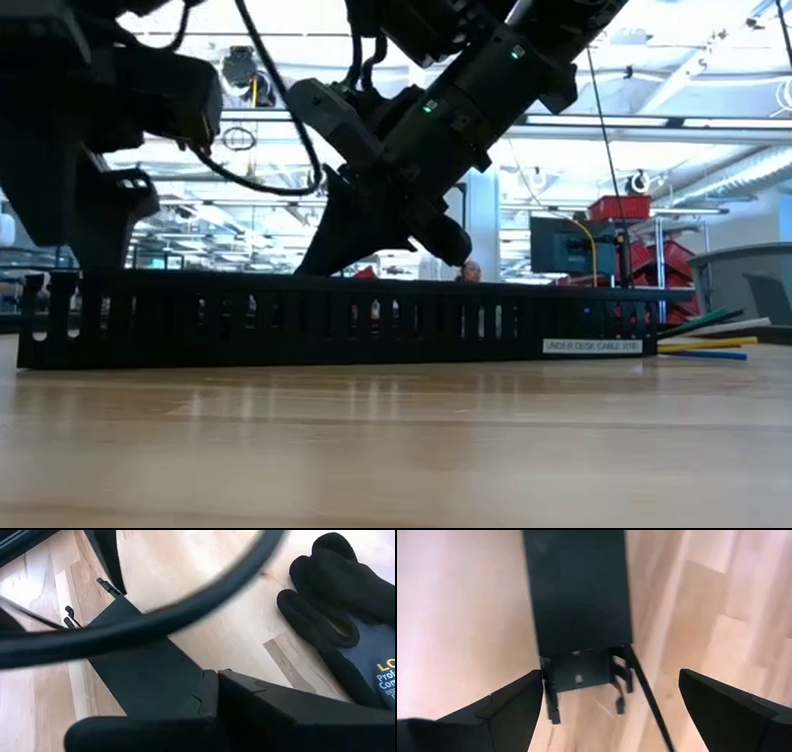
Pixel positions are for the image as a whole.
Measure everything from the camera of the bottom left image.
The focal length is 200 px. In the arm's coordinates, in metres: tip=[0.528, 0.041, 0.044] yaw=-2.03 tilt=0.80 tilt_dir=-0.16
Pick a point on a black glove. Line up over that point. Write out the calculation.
Black glove: pixel (345, 611)
Going straight down, the gripper lands at: (229, 690)
Error right in the picture: about 0.084 m
Error up in the picture: about 0.048 m
Picture right, in the arm's axes = (cos(yaw), sin(yaw)) = (cos(-2.03), sin(-2.03)) = (-0.443, -0.896)
Picture up, in the arm's axes = (-sin(yaw), cos(yaw)) = (0.896, -0.443)
Move = error right * picture right + error up * picture up = 0.084 * (-0.443, -0.896) + 0.048 * (0.896, -0.443) = (0.006, -0.097) m
New position = tip + move = (0.528, 0.041) + (0.006, -0.097) = (0.534, -0.056) m
Length of the move = sqrt(0.006^2 + (-0.097)^2) = 0.097 m
Lined up to begin with (within 0.02 m)? 0.097 >= 0.02, so no
